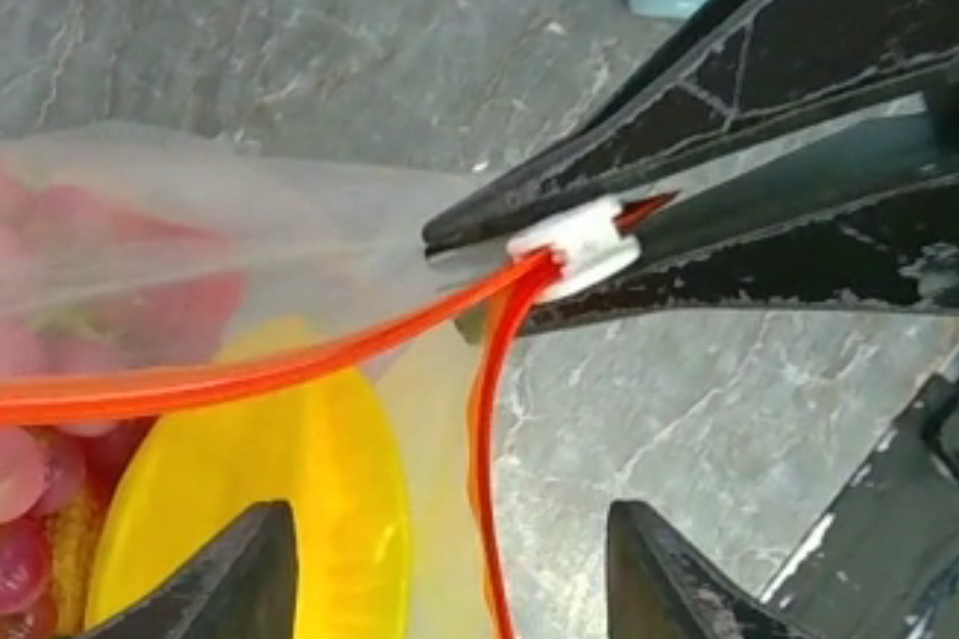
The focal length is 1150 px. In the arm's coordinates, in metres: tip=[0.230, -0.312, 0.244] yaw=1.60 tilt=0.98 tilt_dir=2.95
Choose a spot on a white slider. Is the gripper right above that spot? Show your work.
White slider: at (570, 241)
Going straight down, the gripper lands at: (329, 501)
Error right in the picture: about 0.014 m
Error up in the picture: about 0.036 m
Picture right, in the arm's axes = (cos(yaw), sin(yaw)) = (cos(1.60), sin(1.60)) = (-0.029, 1.000)
Picture up, in the arm's axes = (-sin(yaw), cos(yaw)) = (-1.000, -0.029)
Move = error right * picture right + error up * picture up = 0.014 * (-0.029, 1.000) + 0.036 * (-1.000, -0.029) = (-0.036, 0.013) m
New position = tip + move = (0.230, -0.312) + (-0.036, 0.013) = (0.194, -0.299) m
Length of the move = sqrt((-0.036)^2 + 0.013^2) = 0.038 m
Lined up (within 0.02 m)? 0.038 >= 0.02, so no
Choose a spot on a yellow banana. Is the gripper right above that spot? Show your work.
Yellow banana: at (347, 555)
Going straight down, the gripper lands at: (329, 501)
Error right in the picture: about 0.004 m
Error up in the picture: about -0.010 m
Picture right, in the arm's axes = (cos(yaw), sin(yaw)) = (cos(1.60), sin(1.60)) = (-0.029, 1.000)
Picture up, in the arm's axes = (-sin(yaw), cos(yaw)) = (-1.000, -0.029)
Move = error right * picture right + error up * picture up = 0.004 * (-0.029, 1.000) + (-0.010) * (-1.000, -0.029) = (0.010, 0.004) m
New position = tip + move = (0.230, -0.312) + (0.010, 0.004) = (0.240, -0.308) m
Length of the move = sqrt(0.010^2 + 0.004^2) = 0.011 m
Lined up (within 0.02 m)? 0.011 < 0.02, so yes
